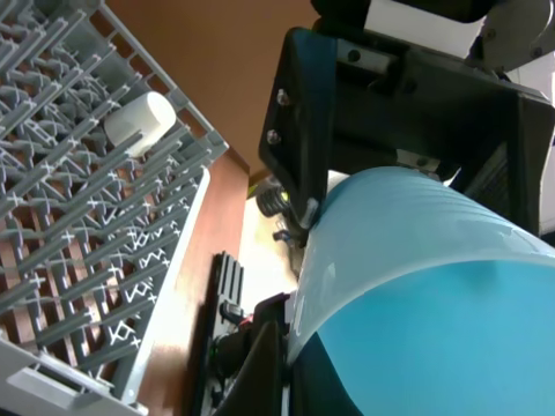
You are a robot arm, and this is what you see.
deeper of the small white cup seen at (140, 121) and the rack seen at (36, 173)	the small white cup
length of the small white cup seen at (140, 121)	0.11 m
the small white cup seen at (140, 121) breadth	0.07 m
